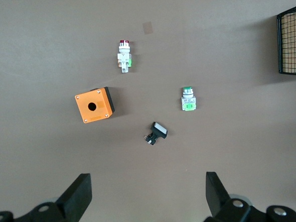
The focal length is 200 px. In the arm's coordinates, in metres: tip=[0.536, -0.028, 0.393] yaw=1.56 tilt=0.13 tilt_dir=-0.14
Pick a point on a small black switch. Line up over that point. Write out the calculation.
Small black switch: pixel (156, 132)
Spot straight below the gripper: (161, 94)
Error right in the image ≈ -0.013 m
Error up in the image ≈ -0.104 m
Image right, in the arm's axes = (cos(yaw), sin(yaw)) = (cos(1.56), sin(1.56)) = (0.011, 1.000)
Image up, in the arm's axes = (-sin(yaw), cos(yaw)) = (-1.000, 0.011)
Move = error right * image right + error up * image up = -0.013 * (0.011, 1.000) + (-0.104) * (-1.000, 0.011) = (0.104, -0.014) m
New position = tip + move = (0.536, -0.028) + (0.104, -0.014) = (0.640, -0.042) m
Distance to move = sqrt(0.104^2 + (-0.014)^2) = 0.105 m
Lined up already (within 0.02 m)? 0.105 >= 0.02, so no
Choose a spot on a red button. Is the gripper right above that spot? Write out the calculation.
Red button: pixel (124, 56)
Spot straight below the gripper: (161, 94)
Error right in the image ≈ -0.091 m
Error up in the image ≈ 0.106 m
Image right, in the arm's axes = (cos(yaw), sin(yaw)) = (cos(1.56), sin(1.56)) = (0.011, 1.000)
Image up, in the arm's axes = (-sin(yaw), cos(yaw)) = (-1.000, 0.011)
Move = error right * image right + error up * image up = -0.091 * (0.011, 1.000) + 0.106 * (-1.000, 0.011) = (-0.107, -0.090) m
New position = tip + move = (0.536, -0.028) + (-0.107, -0.090) = (0.429, -0.118) m
Distance to move = sqrt((-0.107)^2 + (-0.090)^2) = 0.140 m
Lined up (within 0.02 m)? 0.140 >= 0.02, so no
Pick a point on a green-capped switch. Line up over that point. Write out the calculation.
Green-capped switch: pixel (187, 99)
Spot straight below the gripper: (161, 94)
Error right in the image ≈ 0.073 m
Error up in the image ≈ -0.011 m
Image right, in the arm's axes = (cos(yaw), sin(yaw)) = (cos(1.56), sin(1.56)) = (0.011, 1.000)
Image up, in the arm's axes = (-sin(yaw), cos(yaw)) = (-1.000, 0.011)
Move = error right * image right + error up * image up = 0.073 * (0.011, 1.000) + (-0.011) * (-1.000, 0.011) = (0.012, 0.073) m
New position = tip + move = (0.536, -0.028) + (0.012, 0.073) = (0.548, 0.045) m
Distance to move = sqrt(0.012^2 + 0.073^2) = 0.074 m
Lined up already (within 0.02 m)? 0.074 >= 0.02, so no
